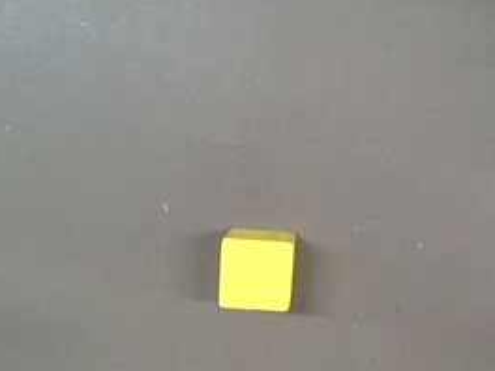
0.08 meters of clearance, enough for the yellow block? Return a boolean.
True
